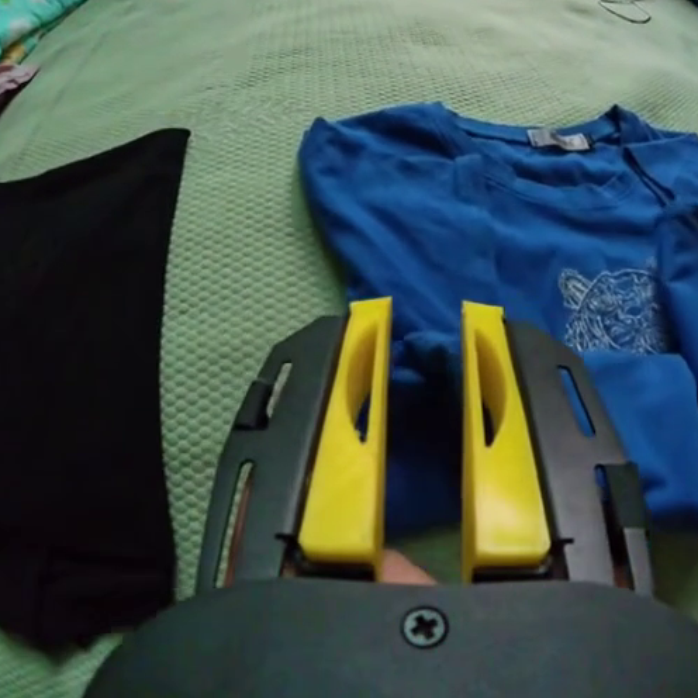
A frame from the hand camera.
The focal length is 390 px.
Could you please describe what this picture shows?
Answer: A gripper with yellow fingers is held over a blue top with an animal-face design, next to a piece of black clothing or fabric on a textured green cover.
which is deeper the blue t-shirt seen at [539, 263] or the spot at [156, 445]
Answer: the blue t-shirt seen at [539, 263]
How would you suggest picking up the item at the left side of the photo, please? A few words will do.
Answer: Pinch an edge and lift gently.
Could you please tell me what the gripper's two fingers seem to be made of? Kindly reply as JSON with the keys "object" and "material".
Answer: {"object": "gripper fingers", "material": "plastic"}
